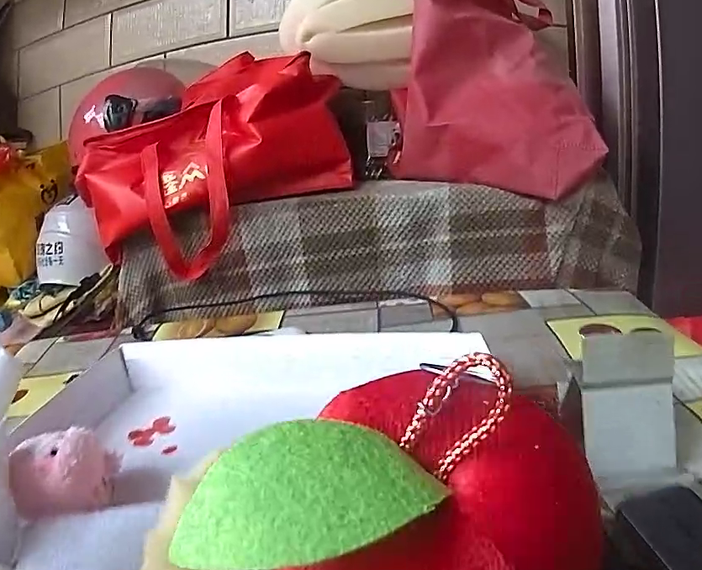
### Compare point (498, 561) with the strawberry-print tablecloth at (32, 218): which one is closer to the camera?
Not visible

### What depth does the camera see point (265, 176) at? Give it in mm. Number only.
675

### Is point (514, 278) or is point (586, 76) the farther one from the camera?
point (586, 76)

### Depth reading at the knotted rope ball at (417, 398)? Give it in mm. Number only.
Knotted rope ball not visible

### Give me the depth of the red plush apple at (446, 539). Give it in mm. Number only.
70

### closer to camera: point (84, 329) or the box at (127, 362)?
box at (127, 362)

